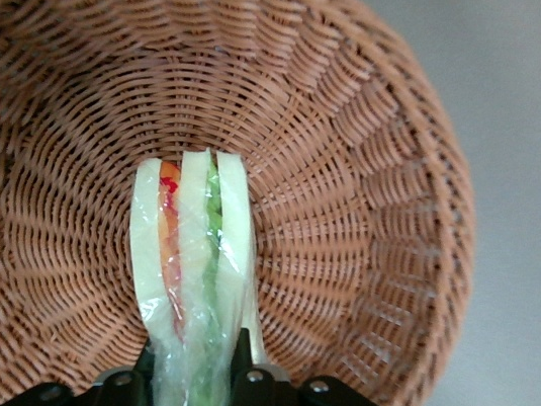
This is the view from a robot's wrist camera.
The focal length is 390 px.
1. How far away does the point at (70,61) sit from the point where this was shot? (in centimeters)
20 centimeters
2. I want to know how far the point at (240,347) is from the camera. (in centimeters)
14 centimeters
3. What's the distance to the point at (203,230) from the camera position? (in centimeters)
16 centimeters
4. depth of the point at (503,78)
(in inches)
9 inches
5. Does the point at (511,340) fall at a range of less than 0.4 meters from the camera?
yes
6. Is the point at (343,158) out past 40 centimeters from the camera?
no
